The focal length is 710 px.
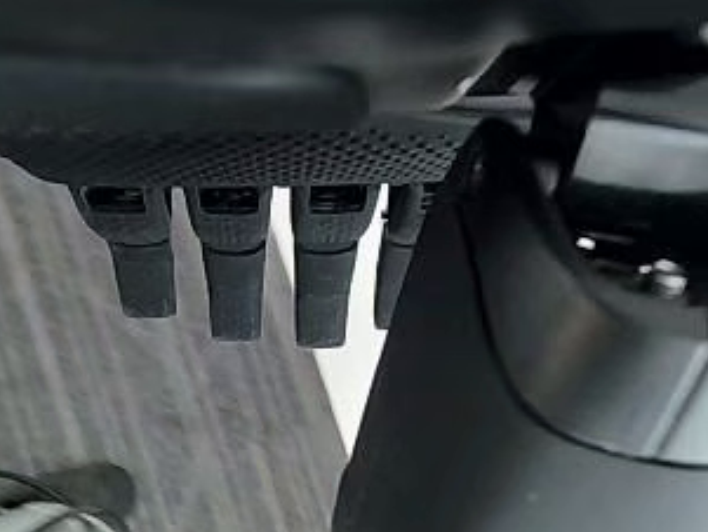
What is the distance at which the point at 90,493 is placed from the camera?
568mm

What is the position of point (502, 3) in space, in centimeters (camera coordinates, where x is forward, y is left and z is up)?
(5.1, -1.0, 1.8)

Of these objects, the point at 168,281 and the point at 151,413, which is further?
the point at 151,413

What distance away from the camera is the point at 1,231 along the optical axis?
0.584m

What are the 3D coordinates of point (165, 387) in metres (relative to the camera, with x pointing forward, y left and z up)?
(0.627, 0.171, -0.110)

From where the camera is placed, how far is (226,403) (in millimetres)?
655

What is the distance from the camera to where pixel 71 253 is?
0.611m

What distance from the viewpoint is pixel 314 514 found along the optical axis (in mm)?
673

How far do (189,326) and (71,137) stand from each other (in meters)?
0.587

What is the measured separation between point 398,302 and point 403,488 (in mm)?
18

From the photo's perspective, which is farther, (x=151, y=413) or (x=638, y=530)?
(x=151, y=413)

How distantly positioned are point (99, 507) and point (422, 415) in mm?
581

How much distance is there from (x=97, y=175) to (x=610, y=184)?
67 millimetres

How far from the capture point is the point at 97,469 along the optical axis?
57.6 centimetres

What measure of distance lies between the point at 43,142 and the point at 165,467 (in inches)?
22.53

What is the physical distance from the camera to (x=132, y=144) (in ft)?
0.299

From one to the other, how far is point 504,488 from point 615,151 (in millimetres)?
29

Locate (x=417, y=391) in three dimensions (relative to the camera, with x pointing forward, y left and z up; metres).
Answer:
(0.066, -0.006, -0.012)

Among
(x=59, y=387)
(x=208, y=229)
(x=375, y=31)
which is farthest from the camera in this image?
(x=59, y=387)

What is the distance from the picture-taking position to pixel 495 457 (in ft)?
0.199

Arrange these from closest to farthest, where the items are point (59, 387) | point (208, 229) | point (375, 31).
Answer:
point (375, 31) → point (208, 229) → point (59, 387)

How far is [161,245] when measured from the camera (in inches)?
6.08

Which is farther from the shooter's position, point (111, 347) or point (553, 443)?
point (111, 347)
